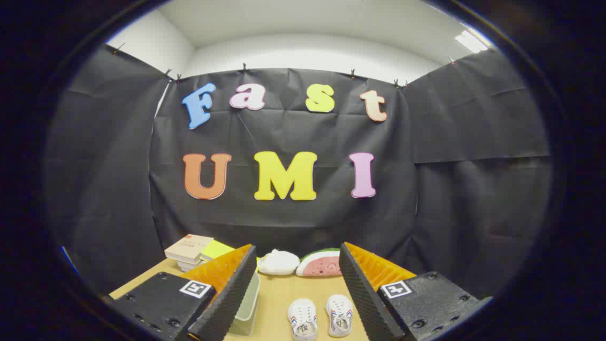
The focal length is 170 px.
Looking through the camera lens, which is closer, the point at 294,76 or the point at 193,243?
the point at 193,243

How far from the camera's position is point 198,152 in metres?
0.861

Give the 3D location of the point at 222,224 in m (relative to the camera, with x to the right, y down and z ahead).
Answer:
(-0.444, 0.334, 0.825)

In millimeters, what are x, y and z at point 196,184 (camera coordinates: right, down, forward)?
(-610, 86, 843)

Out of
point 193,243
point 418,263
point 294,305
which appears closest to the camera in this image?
point 294,305

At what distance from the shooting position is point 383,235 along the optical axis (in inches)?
34.07

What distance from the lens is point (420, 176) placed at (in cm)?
91.3

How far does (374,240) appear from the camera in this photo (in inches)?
33.86

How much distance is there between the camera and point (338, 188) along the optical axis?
875 mm

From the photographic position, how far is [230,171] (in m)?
0.861

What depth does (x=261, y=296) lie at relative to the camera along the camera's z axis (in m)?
0.403

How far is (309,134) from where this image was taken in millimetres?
889

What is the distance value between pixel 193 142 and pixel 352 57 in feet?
4.379

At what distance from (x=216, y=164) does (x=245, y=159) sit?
176mm

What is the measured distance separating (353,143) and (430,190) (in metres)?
0.595

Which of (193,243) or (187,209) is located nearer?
(193,243)

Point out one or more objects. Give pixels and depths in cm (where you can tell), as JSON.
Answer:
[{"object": "watermelon-slice cushion", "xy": [320, 264], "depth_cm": 59.1}, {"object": "clear plastic storage box", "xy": [248, 305]}]

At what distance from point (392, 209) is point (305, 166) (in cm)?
58.1
